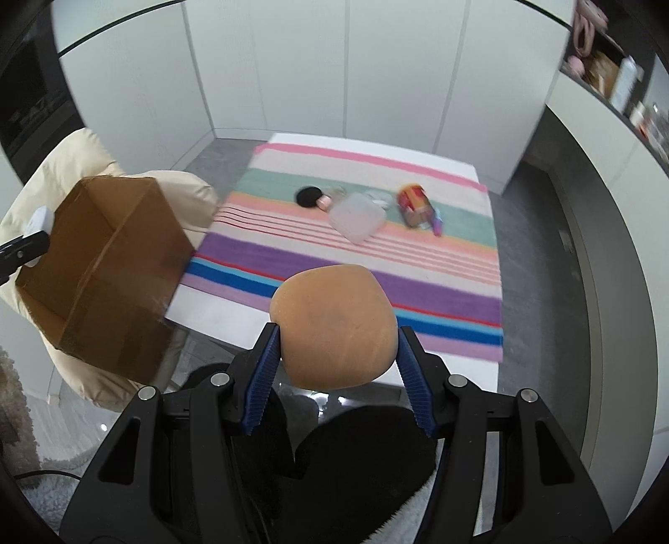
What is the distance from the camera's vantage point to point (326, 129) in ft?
4.086

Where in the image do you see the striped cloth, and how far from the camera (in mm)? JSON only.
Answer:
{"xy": [439, 289], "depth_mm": 397}

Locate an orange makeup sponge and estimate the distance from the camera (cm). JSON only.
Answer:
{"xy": [335, 327], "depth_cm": 10.9}

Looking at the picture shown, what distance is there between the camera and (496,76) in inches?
27.42

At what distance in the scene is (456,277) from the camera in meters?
0.408

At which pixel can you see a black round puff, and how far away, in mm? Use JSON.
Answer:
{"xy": [308, 197], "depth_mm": 488}

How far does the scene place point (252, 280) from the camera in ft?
1.322

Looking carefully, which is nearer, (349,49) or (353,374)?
(353,374)

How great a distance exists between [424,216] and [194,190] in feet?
1.473

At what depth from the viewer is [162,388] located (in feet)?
1.201

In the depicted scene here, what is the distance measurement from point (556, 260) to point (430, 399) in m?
1.435

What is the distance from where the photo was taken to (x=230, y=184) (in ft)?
3.957

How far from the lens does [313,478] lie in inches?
9.25

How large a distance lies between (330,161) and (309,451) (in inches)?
22.18

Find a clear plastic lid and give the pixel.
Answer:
(358, 218)

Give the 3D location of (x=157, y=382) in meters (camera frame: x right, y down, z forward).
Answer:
(-0.328, 0.217, 0.355)

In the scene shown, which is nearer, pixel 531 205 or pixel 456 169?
pixel 456 169

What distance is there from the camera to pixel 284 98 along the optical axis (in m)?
1.131

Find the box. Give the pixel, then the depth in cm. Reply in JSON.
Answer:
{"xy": [113, 268], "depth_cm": 24.2}

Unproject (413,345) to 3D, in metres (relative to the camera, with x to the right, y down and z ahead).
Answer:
(0.031, 0.032, 0.097)

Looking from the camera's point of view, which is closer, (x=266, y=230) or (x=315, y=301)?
(x=315, y=301)

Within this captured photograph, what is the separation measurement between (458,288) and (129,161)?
1.435m
